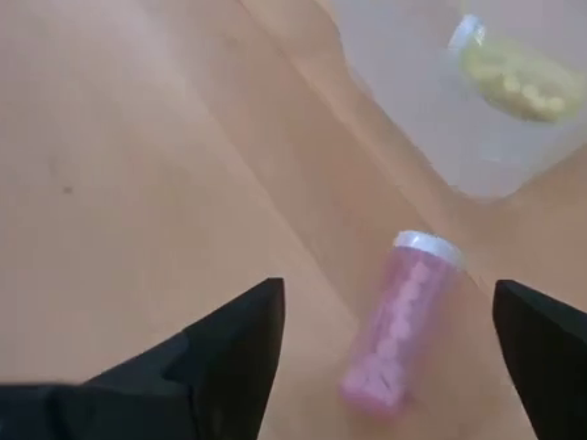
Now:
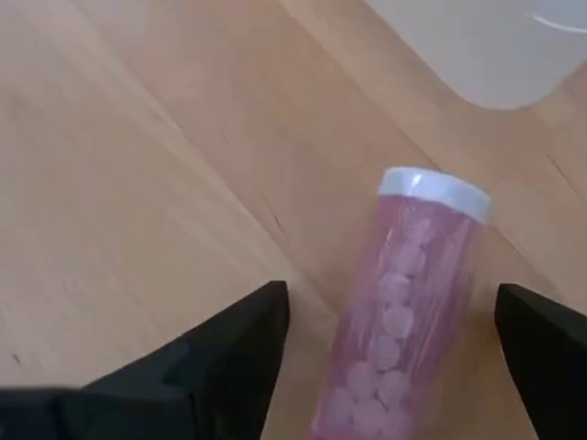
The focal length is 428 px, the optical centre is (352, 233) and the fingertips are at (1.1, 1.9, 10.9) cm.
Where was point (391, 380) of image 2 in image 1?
[391, 366]
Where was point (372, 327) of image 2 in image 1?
[382, 333]
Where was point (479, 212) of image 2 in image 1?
[455, 260]
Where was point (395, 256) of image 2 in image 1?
[401, 287]
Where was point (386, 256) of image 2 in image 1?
[395, 287]
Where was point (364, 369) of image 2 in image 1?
[374, 358]
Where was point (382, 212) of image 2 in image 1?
[394, 257]
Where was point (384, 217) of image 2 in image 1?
[395, 261]
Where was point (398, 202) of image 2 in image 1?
[404, 252]
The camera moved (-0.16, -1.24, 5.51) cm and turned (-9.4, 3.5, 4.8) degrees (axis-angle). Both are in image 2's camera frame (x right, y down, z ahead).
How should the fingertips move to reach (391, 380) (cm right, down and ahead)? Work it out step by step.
Match in image 1: (391, 366)
Lens distortion: small
With the camera's turn undone = (391, 366) rotated by (9.4, -3.5, -4.8) degrees = (371, 289)
Disparity in y = 289 - 380 = -91 px
Pixels from centre = 289 - 233 = 56 px
Depth = (focal length * move down - pixels from centre * move ahead) / disparity = (428 * (-1.24) - 56 * 5.51) / (-91) = (-530.72 - 308.56) / (-91) = -839.28 / (-91) = 9.2 cm
Right of the camera = (x - centre x) * depth / focal length = (391 - 352) * 9.2 / 428 = 0.8 cm
Down from the camera = (y - centre y) * depth / focal length = (380 - 233) * 9.2 / 428 = 3.2 cm
Offset = (right, down, depth) - fingertips = (0.8, 3.2, 9.2) - (1.1, 1.9, 10.9) = (-0.3, 1.3, -1.7) cm
Between the fingers? yes
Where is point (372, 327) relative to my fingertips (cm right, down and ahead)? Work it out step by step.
Match in image 1: (382, 333)
Lens distortion: small
With the camera's turn undone = (382, 333) rotated by (9.4, -3.5, -4.8) degrees = (361, 259)
Disparity in y = 259 - 327 = -68 px
Pixels from centre = 259 - 233 = 26 px
Depth = (focal length * move down - pixels from centre * move ahead) / disparity = (428 * (-1.24) - 26 * 5.51) / (-68) = (-530.72 - 143.26) / (-68) = -673.98 / (-68) = 9.9 cm
Right of the camera = (x - centre x) * depth / focal length = (372 - 352) * 9.9 / 428 = 0.5 cm
Down from the camera = (y - centre y) * depth / focal length = (327 - 233) * 9.9 / 428 = 2.2 cm
Offset = (right, down, depth) - fingertips = (0.5, 2.2, 9.9) - (1.1, 1.9, 10.9) = (-0.6, 0.3, -1.0) cm
Between the fingers? yes
